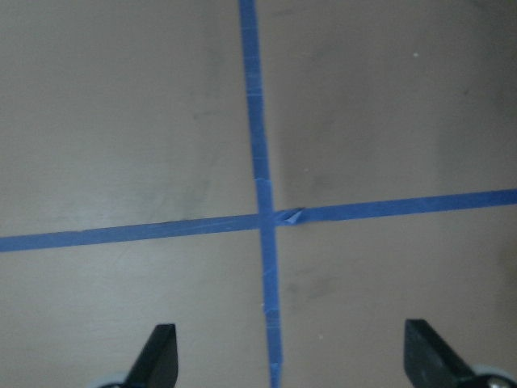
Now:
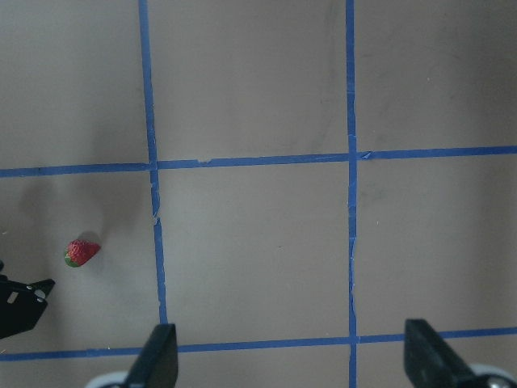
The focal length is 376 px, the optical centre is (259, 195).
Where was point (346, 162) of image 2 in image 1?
[256, 232]
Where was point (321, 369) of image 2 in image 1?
out of view
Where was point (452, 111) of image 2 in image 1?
[466, 124]
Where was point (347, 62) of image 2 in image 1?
[243, 31]
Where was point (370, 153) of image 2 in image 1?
[301, 213]
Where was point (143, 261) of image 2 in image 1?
out of view
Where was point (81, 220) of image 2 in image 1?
out of view
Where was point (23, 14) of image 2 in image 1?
out of view
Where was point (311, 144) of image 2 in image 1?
[183, 199]
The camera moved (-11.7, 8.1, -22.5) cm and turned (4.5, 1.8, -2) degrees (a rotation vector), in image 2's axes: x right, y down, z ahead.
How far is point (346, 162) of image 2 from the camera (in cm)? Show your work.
In image 1: (256, 232)
Lens distortion: small
With the camera's turn undone = (256, 232) rotated by (-4.5, -1.8, 2) degrees = (242, 262)
Parallax in x = 242 − 346 = -104 px
Pixels from centre = 242 − 259 = -17 px
Depth = (focal length × move right − pixels from centre × move ahead) ÷ parallax = (376 × (-11.7) − (-17) × (-22.5)) ÷ (-104) = (-4399.2 − 382.5) ÷ (-104) = -4781.7 ÷ (-104) = 46.0 cm
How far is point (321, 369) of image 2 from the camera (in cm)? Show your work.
In image 1: out of view, so can't triangulate
Depth by eye ≈ 49.2 cm
